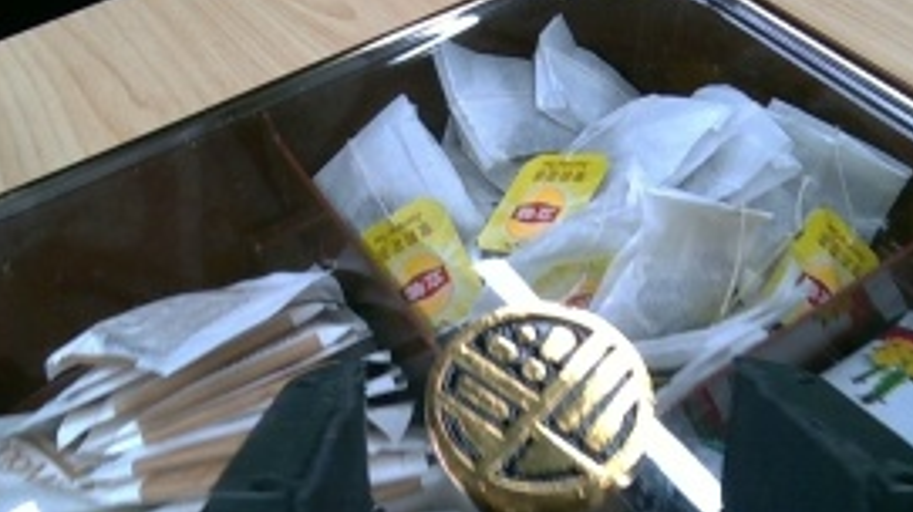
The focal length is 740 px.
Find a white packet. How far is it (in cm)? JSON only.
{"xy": [665, 288], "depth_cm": 16.0}
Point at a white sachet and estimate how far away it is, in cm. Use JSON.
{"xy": [389, 170], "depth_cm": 19.1}
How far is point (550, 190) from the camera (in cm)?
18.1
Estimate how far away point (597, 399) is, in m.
0.105
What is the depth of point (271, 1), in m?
0.323
